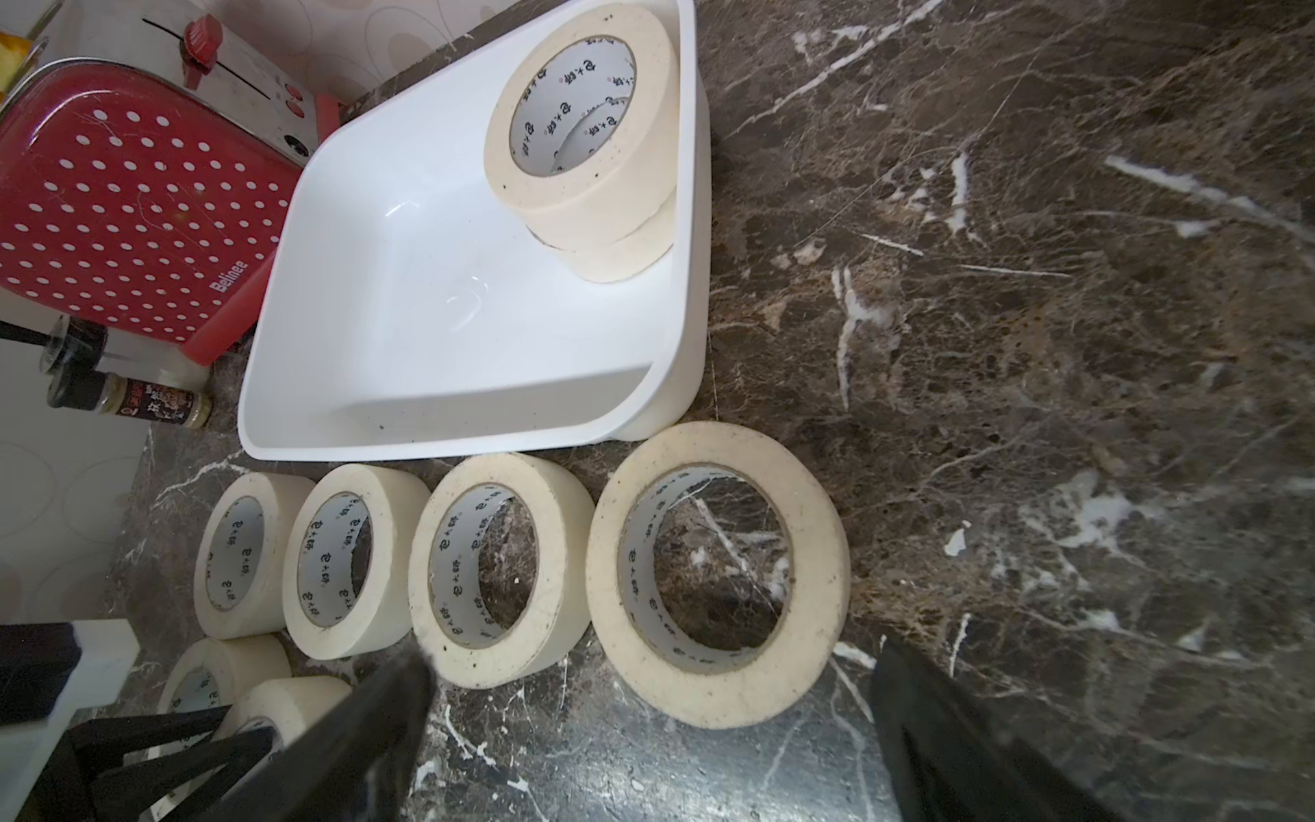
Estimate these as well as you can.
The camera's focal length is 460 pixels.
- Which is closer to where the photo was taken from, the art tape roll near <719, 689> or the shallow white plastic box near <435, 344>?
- The art tape roll
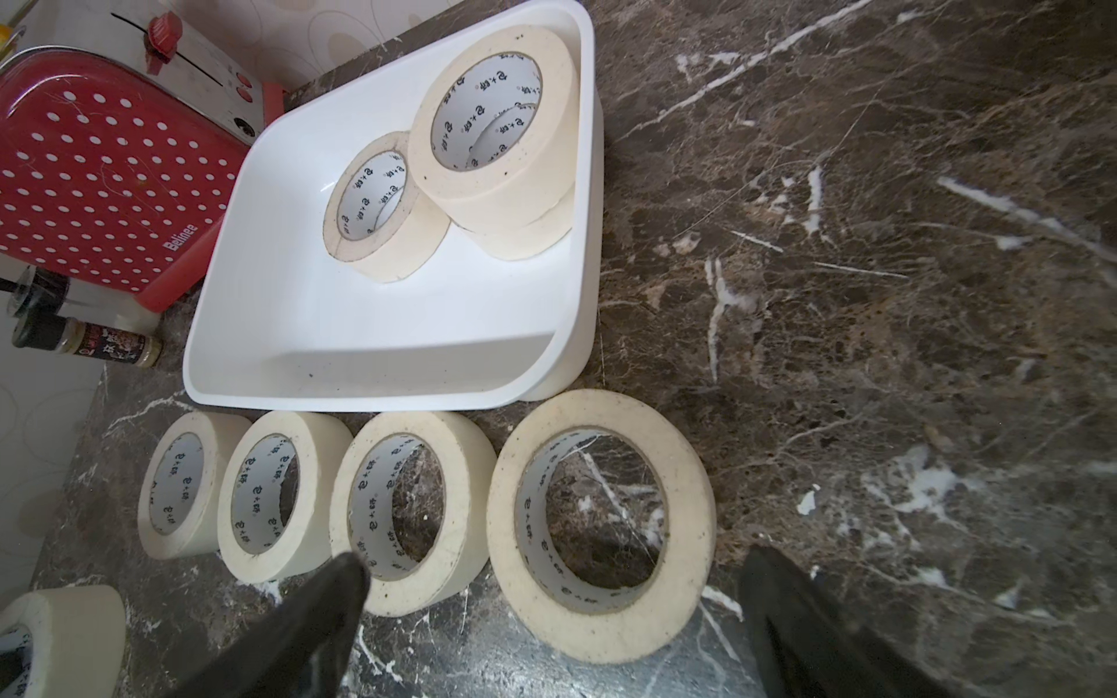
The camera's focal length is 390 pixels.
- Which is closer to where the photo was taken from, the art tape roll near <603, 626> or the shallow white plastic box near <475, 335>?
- The art tape roll
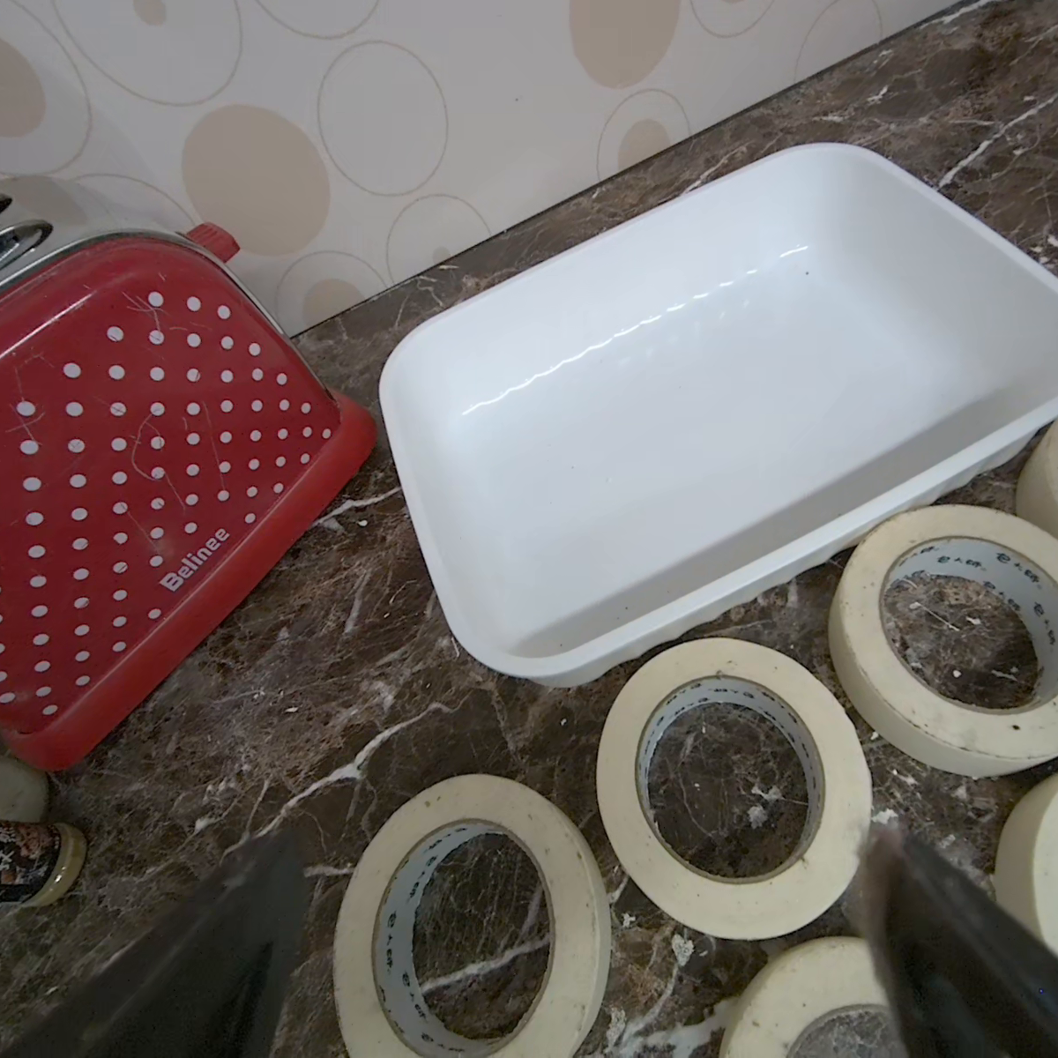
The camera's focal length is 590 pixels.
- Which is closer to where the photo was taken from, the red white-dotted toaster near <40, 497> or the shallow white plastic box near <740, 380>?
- The red white-dotted toaster
